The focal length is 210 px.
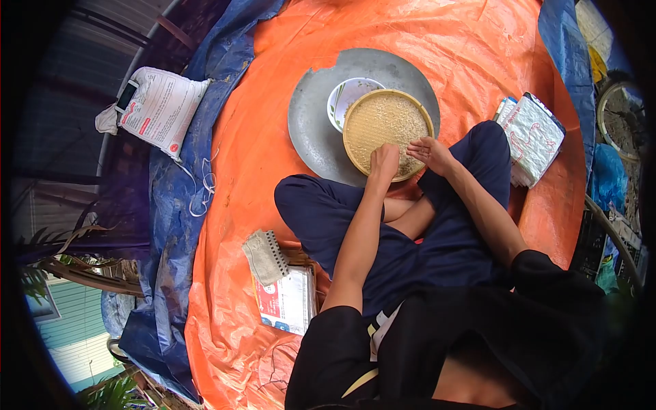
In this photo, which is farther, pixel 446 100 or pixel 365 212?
pixel 446 100

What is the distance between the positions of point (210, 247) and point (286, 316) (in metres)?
0.476

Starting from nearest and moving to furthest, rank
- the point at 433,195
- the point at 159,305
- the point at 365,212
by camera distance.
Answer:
1. the point at 365,212
2. the point at 433,195
3. the point at 159,305

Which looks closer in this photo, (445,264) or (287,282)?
(445,264)

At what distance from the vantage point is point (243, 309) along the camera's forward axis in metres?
0.751

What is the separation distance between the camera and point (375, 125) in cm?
57.5

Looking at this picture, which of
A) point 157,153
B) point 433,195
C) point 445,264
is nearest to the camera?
point 445,264

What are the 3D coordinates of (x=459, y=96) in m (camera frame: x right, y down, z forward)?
(0.422, -0.348, 0.565)

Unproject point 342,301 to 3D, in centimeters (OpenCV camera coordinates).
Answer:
(1.0, 16.5, 30.7)

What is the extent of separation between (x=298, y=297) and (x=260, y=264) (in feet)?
0.554

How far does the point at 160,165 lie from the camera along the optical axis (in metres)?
0.793

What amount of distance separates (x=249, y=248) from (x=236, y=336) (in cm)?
52.8

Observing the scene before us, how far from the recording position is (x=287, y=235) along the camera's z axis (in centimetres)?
70.2

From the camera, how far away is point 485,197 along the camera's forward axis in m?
0.365

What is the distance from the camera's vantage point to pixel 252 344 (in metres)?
0.742

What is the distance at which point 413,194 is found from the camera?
64.3 centimetres

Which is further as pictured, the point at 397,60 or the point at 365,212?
the point at 397,60

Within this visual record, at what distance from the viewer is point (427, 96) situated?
58.4 cm

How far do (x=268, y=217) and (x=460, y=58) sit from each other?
3.054ft

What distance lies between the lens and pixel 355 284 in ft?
1.181

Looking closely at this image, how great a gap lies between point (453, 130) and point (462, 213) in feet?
1.074

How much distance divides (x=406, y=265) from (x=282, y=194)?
342mm

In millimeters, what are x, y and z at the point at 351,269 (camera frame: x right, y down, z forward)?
(31, 138, 389)
